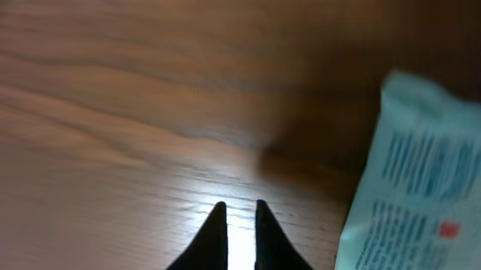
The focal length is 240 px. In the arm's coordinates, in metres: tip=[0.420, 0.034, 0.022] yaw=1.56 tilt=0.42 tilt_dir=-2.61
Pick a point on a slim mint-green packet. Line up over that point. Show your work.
Slim mint-green packet: pixel (411, 231)
Going straight down, the gripper lands at: (250, 199)
Offset right in the picture ≈ 0.071 m
Offset up in the picture ≈ -0.008 m
Picture right, in the arm's axes = (cos(yaw), sin(yaw)) = (cos(1.56), sin(1.56)) = (0.011, 1.000)
Picture up, in the arm's axes = (-sin(yaw), cos(yaw)) = (-1.000, 0.011)
Move = offset right · picture right + offset up · picture up = 0.071 · (0.011, 1.000) + (-0.008) · (-1.000, 0.011) = (0.009, 0.071) m
Goal = tip + move = (0.420, 0.034) + (0.009, 0.071) = (0.429, 0.105) m
Length of the move = √(0.009² + 0.071²) = 0.072 m
Already lined up (within 0.02 m)? 0.072 ≥ 0.02, so no
